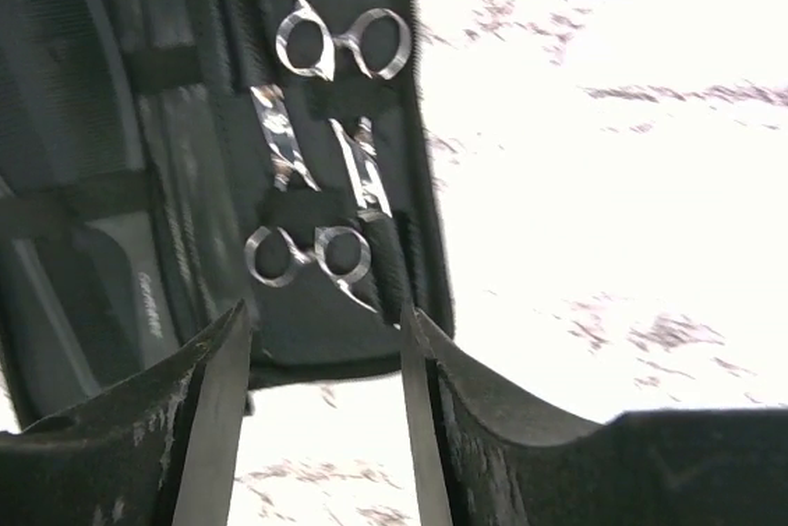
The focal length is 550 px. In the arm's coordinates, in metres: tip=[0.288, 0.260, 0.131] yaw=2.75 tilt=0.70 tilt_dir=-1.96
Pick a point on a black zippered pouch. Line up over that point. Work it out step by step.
Black zippered pouch: pixel (145, 170)
Where the gripper would land: (334, 252)
Gap right in the image ≈ -0.084 m
Gap up in the image ≈ 0.039 m
Image right, in the arm's axes = (cos(yaw), sin(yaw)) = (cos(2.75), sin(2.75)) = (-0.924, 0.382)
Image up, in the arm's axes = (-sin(yaw), cos(yaw)) = (-0.382, -0.924)
Move = gap right * image right + gap up * image up = -0.084 * (-0.924, 0.382) + 0.039 * (-0.382, -0.924) = (0.063, -0.068) m
Target = tip + move = (0.288, 0.260) + (0.063, -0.068) = (0.351, 0.192) m
Distance to move = sqrt(0.063^2 + (-0.068)^2) = 0.093 m
Lined up before the move (within 0.02 m)? 0.093 >= 0.02, so no
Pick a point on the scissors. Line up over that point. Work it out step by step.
Scissors: pixel (322, 69)
Where the gripper would land: (334, 252)
Gap right in the image ≈ -0.003 m
Gap up in the image ≈ 0.081 m
Image right, in the arm's axes = (cos(yaw), sin(yaw)) = (cos(2.75), sin(2.75)) = (-0.924, 0.382)
Image up, in the arm's axes = (-sin(yaw), cos(yaw)) = (-0.382, -0.924)
Move = gap right * image right + gap up * image up = -0.003 * (-0.924, 0.382) + 0.081 * (-0.382, -0.924) = (-0.028, -0.076) m
Target = tip + move = (0.288, 0.260) + (-0.028, -0.076) = (0.260, 0.184) m
Distance to move = sqrt((-0.028)^2 + (-0.076)^2) = 0.081 m
Lined up before the move (within 0.02 m)? 0.081 >= 0.02, so no
